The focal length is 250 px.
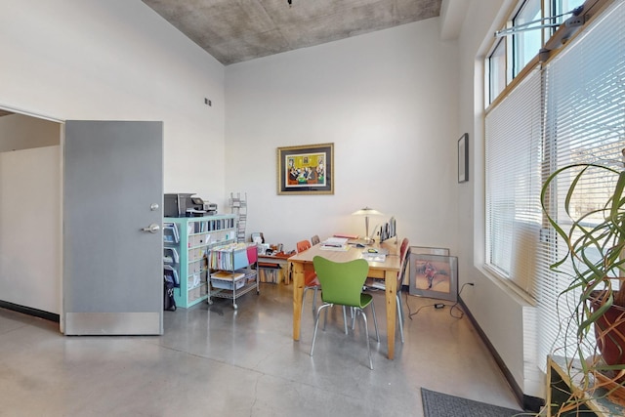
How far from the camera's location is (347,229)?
13.3 feet

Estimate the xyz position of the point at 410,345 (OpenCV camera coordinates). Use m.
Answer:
(0.94, 1.30, 2.36)

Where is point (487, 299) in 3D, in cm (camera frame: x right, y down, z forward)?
(161, 84, 228)

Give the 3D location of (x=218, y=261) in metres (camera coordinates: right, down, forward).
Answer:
(-1.27, 0.71, 3.35)

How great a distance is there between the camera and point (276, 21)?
12.0ft

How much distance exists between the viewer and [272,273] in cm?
420

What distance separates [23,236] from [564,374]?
479cm

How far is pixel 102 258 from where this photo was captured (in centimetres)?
256

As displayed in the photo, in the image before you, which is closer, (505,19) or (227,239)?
(505,19)

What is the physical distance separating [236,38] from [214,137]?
5.45 ft

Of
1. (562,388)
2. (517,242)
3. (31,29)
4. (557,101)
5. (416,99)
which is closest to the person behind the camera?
(562,388)

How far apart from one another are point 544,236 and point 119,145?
3698 millimetres

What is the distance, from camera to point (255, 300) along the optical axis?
3.47 meters

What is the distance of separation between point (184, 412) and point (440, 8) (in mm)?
5114

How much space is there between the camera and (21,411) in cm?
161

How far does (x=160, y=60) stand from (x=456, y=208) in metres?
4.76

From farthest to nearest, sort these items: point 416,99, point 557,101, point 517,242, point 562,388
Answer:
point 416,99, point 517,242, point 557,101, point 562,388

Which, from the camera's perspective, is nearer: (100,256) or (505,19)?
(505,19)

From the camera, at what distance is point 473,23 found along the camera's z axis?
2736 millimetres

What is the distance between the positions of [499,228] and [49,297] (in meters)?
4.82

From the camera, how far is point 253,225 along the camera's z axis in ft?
15.2

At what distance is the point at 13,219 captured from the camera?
2990mm

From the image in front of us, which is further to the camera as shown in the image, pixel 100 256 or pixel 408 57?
pixel 408 57
